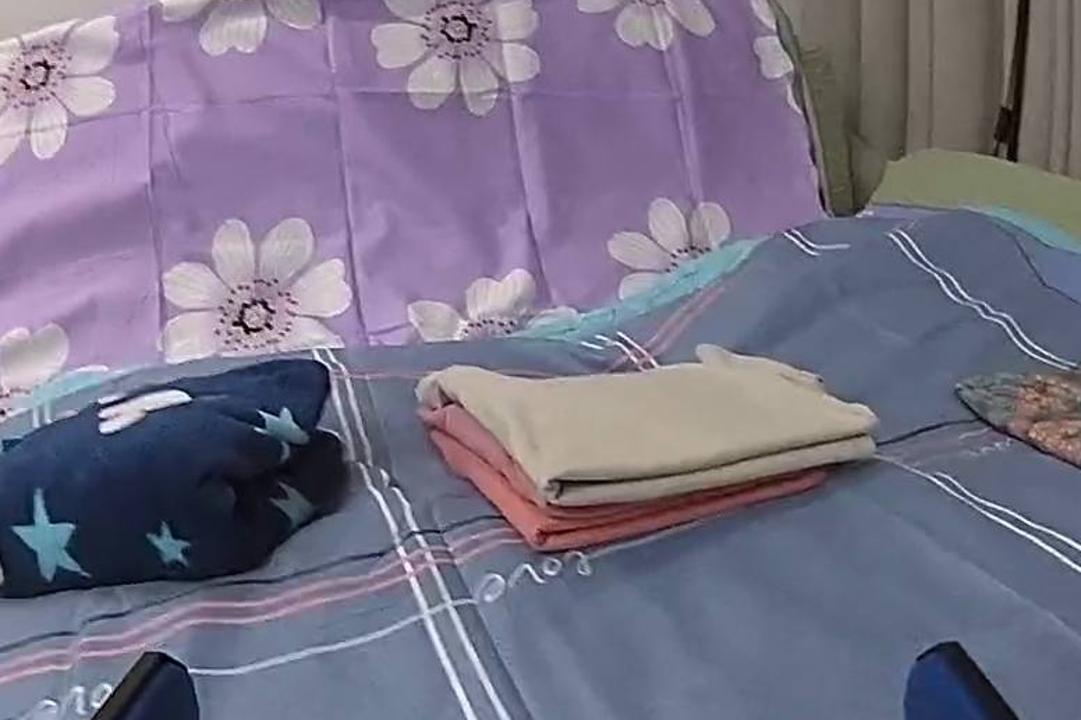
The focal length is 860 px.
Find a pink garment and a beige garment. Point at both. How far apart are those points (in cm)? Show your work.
Pink garment: at (471, 451), depth ≈ 58.8 cm
Beige garment: at (719, 419), depth ≈ 52.9 cm
Gap across the image ≈ 16.2 cm
Depth gap = 58.8 − 52.9 = 5.9 cm
Total distance = √(gap across the image² + depth gap²) = √(16.2² + 5.9²) = 17.2 cm
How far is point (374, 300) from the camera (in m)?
1.053
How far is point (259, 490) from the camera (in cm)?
51.0
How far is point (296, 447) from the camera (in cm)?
56.4
